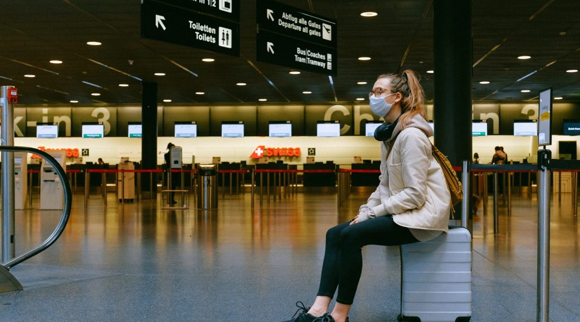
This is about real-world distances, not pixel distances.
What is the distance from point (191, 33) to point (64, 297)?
3.24 metres

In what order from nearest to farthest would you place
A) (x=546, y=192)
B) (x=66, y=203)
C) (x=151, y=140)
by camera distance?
(x=546, y=192)
(x=66, y=203)
(x=151, y=140)

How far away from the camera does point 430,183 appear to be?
3.02 meters

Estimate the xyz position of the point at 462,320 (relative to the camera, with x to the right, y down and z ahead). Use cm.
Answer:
(93, 86, 308)

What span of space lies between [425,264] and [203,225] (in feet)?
19.5

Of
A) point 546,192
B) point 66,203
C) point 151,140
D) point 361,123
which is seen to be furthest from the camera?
point 361,123

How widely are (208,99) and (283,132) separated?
3.55 meters

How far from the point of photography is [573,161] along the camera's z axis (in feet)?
8.54

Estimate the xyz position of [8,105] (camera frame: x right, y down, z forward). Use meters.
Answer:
(-2.38, -0.47, 4.81)

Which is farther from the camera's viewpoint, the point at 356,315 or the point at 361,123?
the point at 361,123

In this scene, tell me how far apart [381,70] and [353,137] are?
9124 millimetres

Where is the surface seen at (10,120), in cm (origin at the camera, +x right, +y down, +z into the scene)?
(-235, -34, 479)

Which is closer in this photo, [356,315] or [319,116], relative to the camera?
[356,315]

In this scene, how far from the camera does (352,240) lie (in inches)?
117

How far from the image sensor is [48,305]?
3594 mm

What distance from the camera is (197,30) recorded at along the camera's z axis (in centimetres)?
614

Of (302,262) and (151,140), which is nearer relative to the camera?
(302,262)

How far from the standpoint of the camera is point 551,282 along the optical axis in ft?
14.1

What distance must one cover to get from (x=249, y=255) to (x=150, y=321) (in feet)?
7.92

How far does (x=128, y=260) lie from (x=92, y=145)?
70.0 feet

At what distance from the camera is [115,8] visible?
941 centimetres

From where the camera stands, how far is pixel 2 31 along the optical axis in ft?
36.0

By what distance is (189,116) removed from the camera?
977 inches
